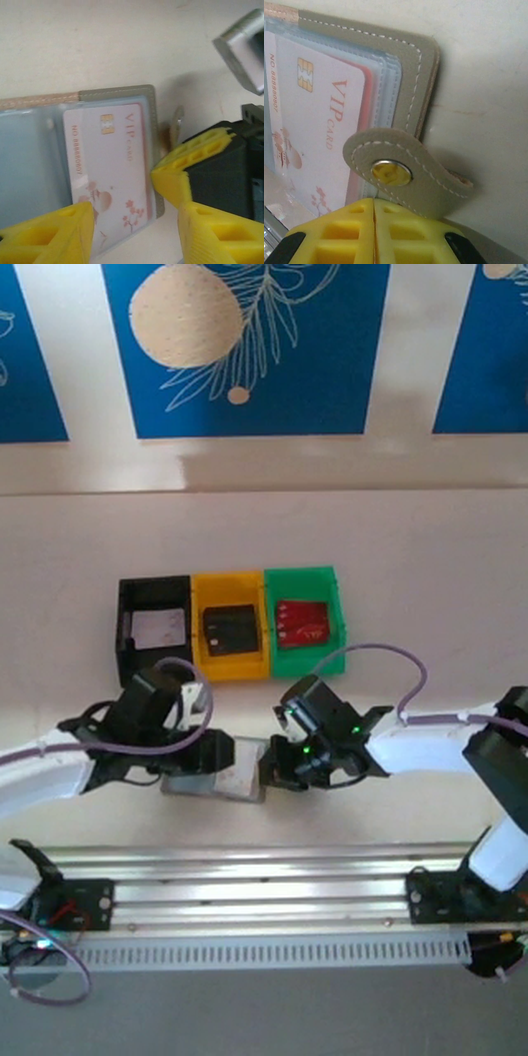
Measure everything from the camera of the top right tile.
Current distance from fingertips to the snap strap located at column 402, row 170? Roughly 43 mm
